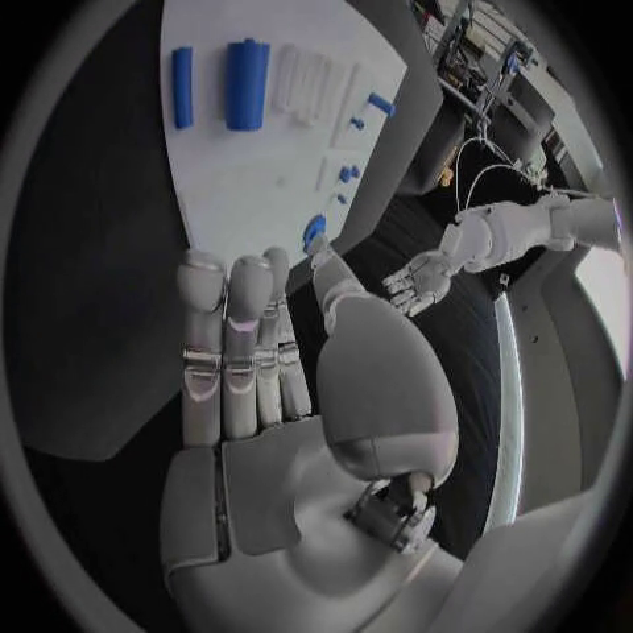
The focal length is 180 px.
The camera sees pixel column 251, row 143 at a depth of 143 millimeters.
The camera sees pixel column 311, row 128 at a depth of 179 millimeters.
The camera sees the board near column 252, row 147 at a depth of 147 millimeters.
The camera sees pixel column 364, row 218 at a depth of 602 millimeters.
